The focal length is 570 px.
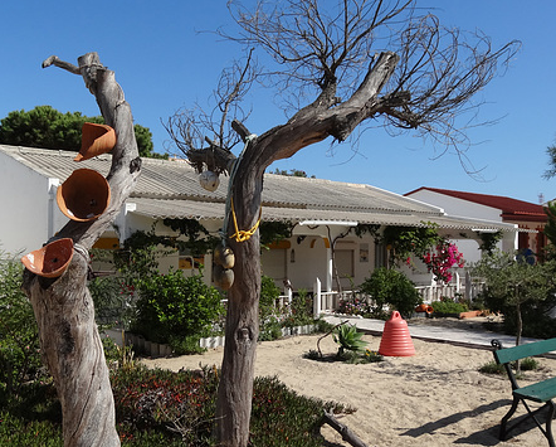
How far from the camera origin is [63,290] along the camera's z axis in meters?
2.37

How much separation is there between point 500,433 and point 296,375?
11.0ft

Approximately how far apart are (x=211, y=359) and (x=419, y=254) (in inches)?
366

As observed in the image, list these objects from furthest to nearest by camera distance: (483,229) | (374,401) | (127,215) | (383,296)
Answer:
(483,229) > (383,296) > (127,215) > (374,401)

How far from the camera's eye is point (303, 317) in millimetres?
13070

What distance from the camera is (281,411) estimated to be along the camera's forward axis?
5850 millimetres

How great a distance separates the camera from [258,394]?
241 inches

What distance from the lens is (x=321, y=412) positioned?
600 cm

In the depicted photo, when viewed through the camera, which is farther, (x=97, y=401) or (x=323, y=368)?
(x=323, y=368)

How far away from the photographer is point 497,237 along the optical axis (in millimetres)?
19162

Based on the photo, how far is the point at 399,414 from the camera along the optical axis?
663 centimetres

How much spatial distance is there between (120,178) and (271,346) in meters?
8.56

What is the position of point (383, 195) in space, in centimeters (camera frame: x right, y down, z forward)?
(441, -115, 2415)

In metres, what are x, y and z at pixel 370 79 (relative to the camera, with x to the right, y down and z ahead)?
(0.85, -1.32, 5.30)

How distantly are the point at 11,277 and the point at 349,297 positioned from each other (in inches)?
403

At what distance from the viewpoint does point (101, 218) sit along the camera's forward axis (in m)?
2.59

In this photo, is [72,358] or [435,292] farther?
[435,292]

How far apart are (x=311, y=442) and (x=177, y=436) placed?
125cm

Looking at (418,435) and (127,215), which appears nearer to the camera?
(418,435)

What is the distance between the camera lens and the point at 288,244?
17.2 metres

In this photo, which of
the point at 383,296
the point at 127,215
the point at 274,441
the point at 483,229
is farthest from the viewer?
the point at 483,229

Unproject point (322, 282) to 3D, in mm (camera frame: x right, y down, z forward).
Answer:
(1397, 1863, 17852)

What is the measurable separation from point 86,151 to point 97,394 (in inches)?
47.2
